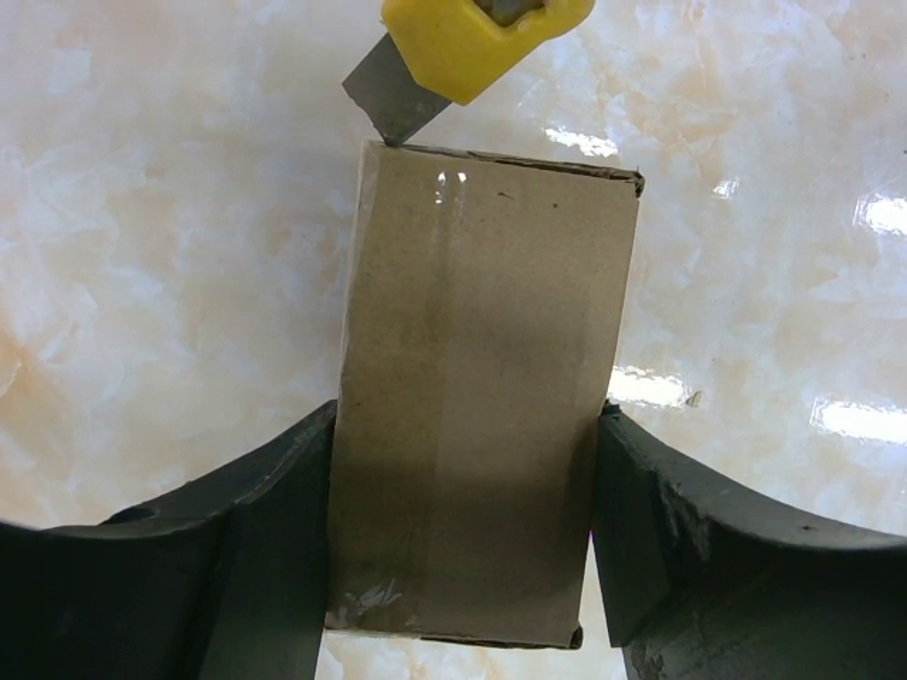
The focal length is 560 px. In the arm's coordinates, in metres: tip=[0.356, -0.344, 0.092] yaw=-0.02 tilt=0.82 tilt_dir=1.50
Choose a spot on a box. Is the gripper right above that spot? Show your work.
Box: pixel (489, 268)
Going straight down, the gripper lands at: (464, 412)
Gap right in the picture ≈ 0.004 m
Gap up in the picture ≈ 0.036 m
Picture right, in the arm's axes = (cos(yaw), sin(yaw)) = (cos(-0.02), sin(-0.02)) = (1.000, -0.020)
Picture up, in the arm's axes = (-sin(yaw), cos(yaw)) = (0.020, 1.000)
Move = gap right * picture right + gap up * picture up = 0.004 * (1.000, -0.020) + 0.036 * (0.020, 1.000) = (0.005, 0.036) m
Target = tip + move = (0.356, -0.344) + (0.005, 0.036) = (0.361, -0.308) m
Length of the move = sqrt(0.005^2 + 0.036^2) = 0.036 m
Lined up (within 0.02 m)? 0.036 >= 0.02, so no
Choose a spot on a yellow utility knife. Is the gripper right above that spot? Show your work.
Yellow utility knife: pixel (445, 50)
Going straight down, the gripper lands at: (464, 412)
Gap right in the picture ≈ -0.004 m
Gap up in the picture ≈ 0.070 m
Picture right, in the arm's axes = (cos(yaw), sin(yaw)) = (cos(-0.02), sin(-0.02)) = (1.000, -0.020)
Picture up, in the arm's axes = (-sin(yaw), cos(yaw)) = (0.020, 1.000)
Move = gap right * picture right + gap up * picture up = -0.004 * (1.000, -0.020) + 0.070 * (0.020, 1.000) = (-0.003, 0.070) m
Target = tip + move = (0.356, -0.344) + (-0.003, 0.070) = (0.353, -0.274) m
Length of the move = sqrt((-0.003)^2 + 0.070^2) = 0.070 m
Lined up (within 0.02 m)? 0.070 >= 0.02, so no
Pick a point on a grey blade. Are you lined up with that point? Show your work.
Grey blade: pixel (398, 105)
Going straight down, the gripper lands at: (464, 412)
Gap right in the picture ≈ -0.013 m
Gap up in the picture ≈ 0.067 m
Picture right, in the arm's axes = (cos(yaw), sin(yaw)) = (cos(-0.02), sin(-0.02)) = (1.000, -0.020)
Picture up, in the arm's axes = (-sin(yaw), cos(yaw)) = (0.020, 1.000)
Move = gap right * picture right + gap up * picture up = -0.013 * (1.000, -0.020) + 0.067 * (0.020, 1.000) = (-0.012, 0.067) m
Target = tip + move = (0.356, -0.344) + (-0.012, 0.067) = (0.344, -0.277) m
Length of the move = sqrt((-0.012)^2 + 0.067^2) = 0.068 m
Lined up (within 0.02 m)? 0.068 >= 0.02, so no
